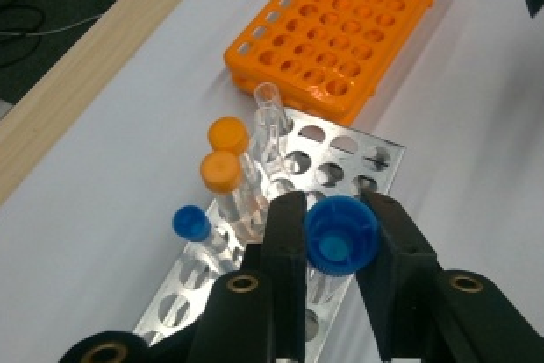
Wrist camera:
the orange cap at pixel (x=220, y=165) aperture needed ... 20 millimeters
